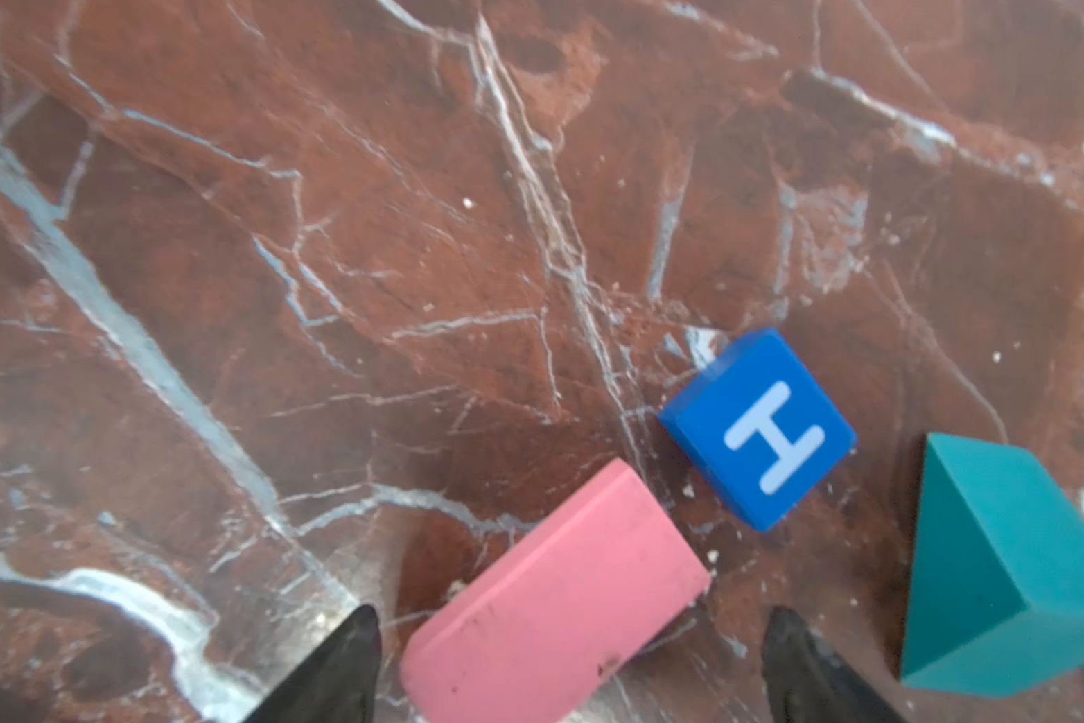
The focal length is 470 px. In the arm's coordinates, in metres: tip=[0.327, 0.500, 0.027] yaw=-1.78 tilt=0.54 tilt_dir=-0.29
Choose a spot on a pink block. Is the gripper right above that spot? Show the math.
Pink block: pixel (551, 611)
Where the gripper would land: (560, 624)
Error right in the image ≈ -0.001 m
Error up in the image ≈ 0.002 m
Image right, in the arm's axes = (cos(yaw), sin(yaw)) = (cos(-1.78), sin(-1.78)) = (-0.208, -0.978)
Image up, in the arm's axes = (-sin(yaw), cos(yaw)) = (0.978, -0.208)
Move = error right × image right + error up × image up = -0.001 × (-0.208, -0.978) + 0.002 × (0.978, -0.208) = (0.002, 0.001) m
New position = tip + move = (0.327, 0.500) + (0.002, 0.001) = (0.329, 0.501) m
Length of the move = √(0.002² + 0.001²) = 0.002 m
Lined up (within 0.02 m)? 0.002 < 0.02, so yes
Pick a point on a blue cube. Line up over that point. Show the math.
Blue cube: pixel (757, 430)
Where the gripper would land: (560, 624)
Error right in the image ≈ 0.042 m
Error up in the image ≈ 0.037 m
Image right, in the arm's axes = (cos(yaw), sin(yaw)) = (cos(-1.78), sin(-1.78)) = (-0.208, -0.978)
Image up, in the arm's axes = (-sin(yaw), cos(yaw)) = (0.978, -0.208)
Move = error right × image right + error up × image up = 0.042 × (-0.208, -0.978) + 0.037 × (0.978, -0.208) = (0.027, -0.049) m
New position = tip + move = (0.327, 0.500) + (0.027, -0.049) = (0.354, 0.451) m
Length of the move = √(0.027² + (-0.049)²) = 0.056 m
Lined up before the move (within 0.02 m)? 0.056 ≥ 0.02, so no
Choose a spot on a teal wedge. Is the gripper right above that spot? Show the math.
Teal wedge: pixel (1012, 574)
Where the gripper would land: (560, 624)
Error right in the image ≈ 0.092 m
Error up in the image ≈ 0.009 m
Image right, in the arm's axes = (cos(yaw), sin(yaw)) = (cos(-1.78), sin(-1.78)) = (-0.208, -0.978)
Image up, in the arm's axes = (-sin(yaw), cos(yaw)) = (0.978, -0.208)
Move = error right × image right + error up × image up = 0.092 × (-0.208, -0.978) + 0.009 × (0.978, -0.208) = (-0.010, -0.092) m
New position = tip + move = (0.327, 0.500) + (-0.010, -0.092) = (0.317, 0.408) m
Length of the move = √((-0.010)² + (-0.092)²) = 0.093 m
Lined up (within 0.02 m)? 0.093 ≥ 0.02, so no
